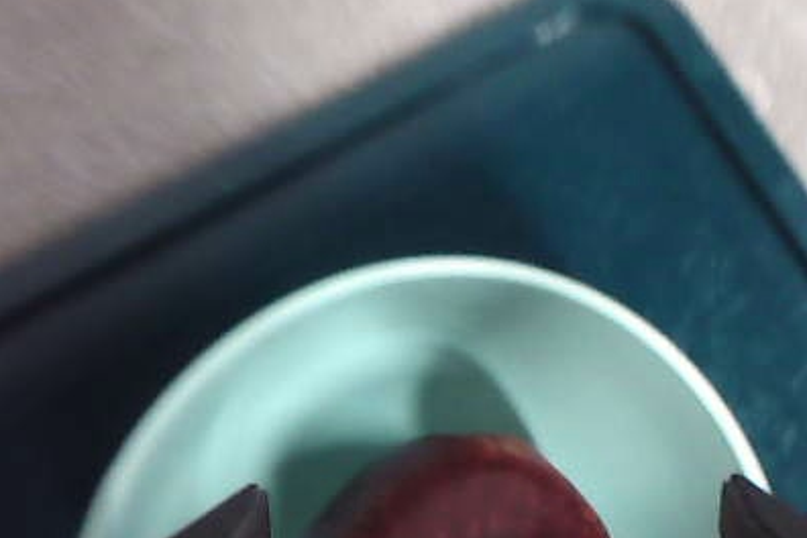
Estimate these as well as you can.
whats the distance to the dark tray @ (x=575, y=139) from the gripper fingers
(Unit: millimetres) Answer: 136 mm.
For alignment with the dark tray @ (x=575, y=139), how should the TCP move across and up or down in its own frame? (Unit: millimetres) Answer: Right: 19 mm, then up: 22 mm.
